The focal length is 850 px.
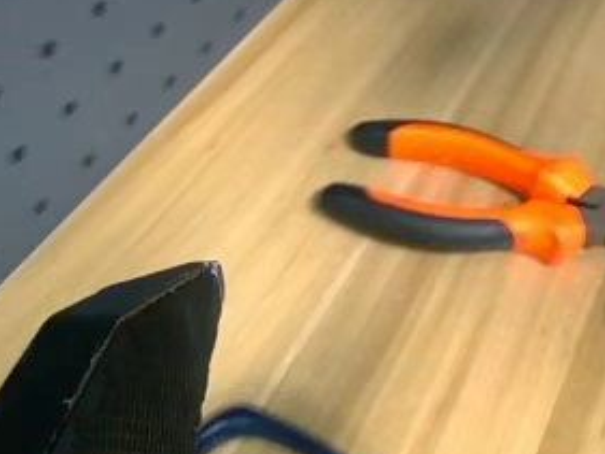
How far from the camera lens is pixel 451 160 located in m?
0.310

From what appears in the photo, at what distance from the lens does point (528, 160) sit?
0.982 ft

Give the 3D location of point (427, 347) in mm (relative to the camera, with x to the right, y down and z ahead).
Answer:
(39, 37, 262)

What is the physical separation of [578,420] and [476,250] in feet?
0.220

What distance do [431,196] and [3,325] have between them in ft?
0.480

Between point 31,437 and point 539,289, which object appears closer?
point 31,437

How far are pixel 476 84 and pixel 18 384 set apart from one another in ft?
0.952

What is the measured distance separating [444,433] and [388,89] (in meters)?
0.150

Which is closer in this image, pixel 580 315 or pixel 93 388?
pixel 93 388

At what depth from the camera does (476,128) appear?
0.321 meters

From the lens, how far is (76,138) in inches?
12.10

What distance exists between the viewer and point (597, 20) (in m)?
0.363

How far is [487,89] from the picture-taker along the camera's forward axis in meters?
0.337

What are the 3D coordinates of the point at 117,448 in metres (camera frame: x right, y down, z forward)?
(-0.015, 0.019, 0.075)

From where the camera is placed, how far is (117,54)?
1.021ft

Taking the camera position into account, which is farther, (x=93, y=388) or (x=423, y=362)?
(x=423, y=362)

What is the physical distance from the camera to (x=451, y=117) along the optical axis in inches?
12.87
